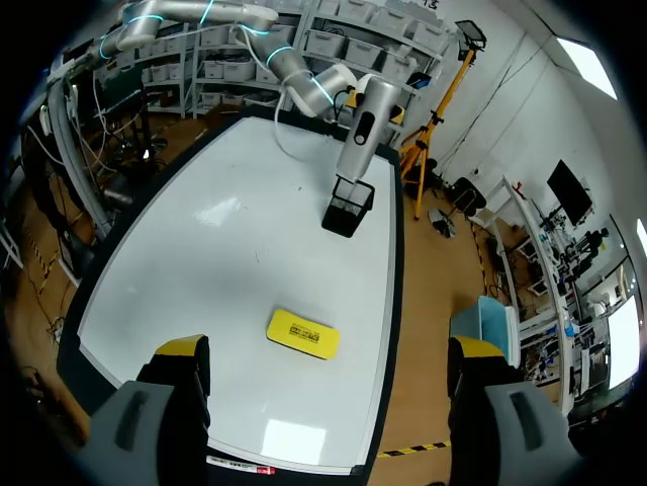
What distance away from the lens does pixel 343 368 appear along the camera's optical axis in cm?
31.0

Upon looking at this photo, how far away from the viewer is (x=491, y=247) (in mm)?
2056

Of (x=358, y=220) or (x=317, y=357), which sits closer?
(x=317, y=357)

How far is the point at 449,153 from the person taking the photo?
85.10 inches

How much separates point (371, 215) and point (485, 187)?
2.912 metres

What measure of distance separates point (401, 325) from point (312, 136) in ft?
3.892

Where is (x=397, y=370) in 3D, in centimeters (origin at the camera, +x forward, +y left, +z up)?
(108.2, -41.4, -73.2)

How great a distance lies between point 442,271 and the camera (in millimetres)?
1605

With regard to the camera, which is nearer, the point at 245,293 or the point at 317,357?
the point at 317,357

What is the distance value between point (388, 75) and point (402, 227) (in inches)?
63.79

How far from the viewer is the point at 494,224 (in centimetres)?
205.3

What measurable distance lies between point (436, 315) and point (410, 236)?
698mm

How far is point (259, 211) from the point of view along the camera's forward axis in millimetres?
436

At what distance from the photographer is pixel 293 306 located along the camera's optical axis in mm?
348

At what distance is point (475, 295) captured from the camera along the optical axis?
1.575m

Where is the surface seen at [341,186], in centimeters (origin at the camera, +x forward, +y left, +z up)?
(42.8, -2.6, 12.6)

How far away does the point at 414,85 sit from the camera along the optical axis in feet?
4.429

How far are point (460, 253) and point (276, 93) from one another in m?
2.545

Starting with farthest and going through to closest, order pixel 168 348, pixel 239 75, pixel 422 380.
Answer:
pixel 239 75, pixel 422 380, pixel 168 348

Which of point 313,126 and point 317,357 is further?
point 313,126

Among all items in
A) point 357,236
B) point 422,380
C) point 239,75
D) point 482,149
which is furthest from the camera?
point 482,149

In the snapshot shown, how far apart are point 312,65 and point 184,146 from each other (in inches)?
61.07

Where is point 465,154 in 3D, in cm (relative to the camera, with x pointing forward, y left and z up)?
(208.8, -171.9, 117.4)
